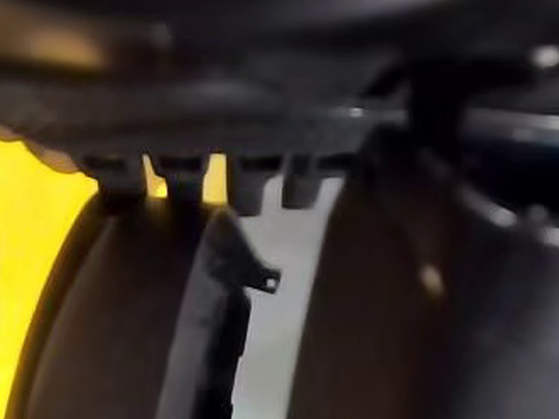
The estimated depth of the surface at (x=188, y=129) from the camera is 6.3cm.
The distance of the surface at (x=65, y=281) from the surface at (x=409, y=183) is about 11.2cm.
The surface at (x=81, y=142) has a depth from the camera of 6.9cm.
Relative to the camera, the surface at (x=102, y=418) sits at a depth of 11.9cm.
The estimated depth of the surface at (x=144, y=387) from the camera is 12.0cm.
